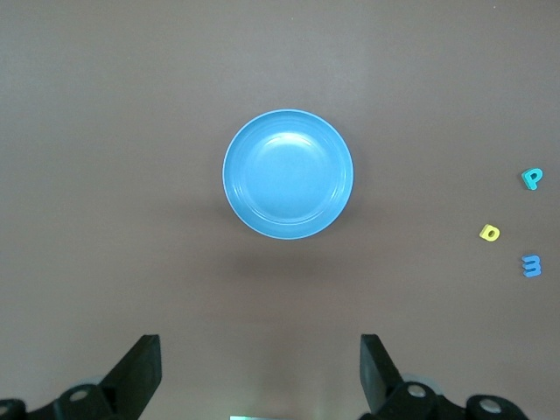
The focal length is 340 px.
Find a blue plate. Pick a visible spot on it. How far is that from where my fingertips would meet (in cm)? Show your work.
Where the fingertips would meet: at (261, 342), depth ≈ 16.4 cm
Blue plate: at (289, 172), depth ≈ 53.1 cm
Ahead = object depth - fingertip depth = 53.1 - 16.4 = 36.7 cm
Right of the fingertips ≈ 2.0 cm
Down from the fingertips ≈ -12.6 cm
Distance = √(ahead² + right² + down²) = √(36.7² + 2.0² + (-12.6)²) = 38.9 cm
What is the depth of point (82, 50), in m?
0.50
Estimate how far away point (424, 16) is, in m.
0.48
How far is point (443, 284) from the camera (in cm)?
57.3
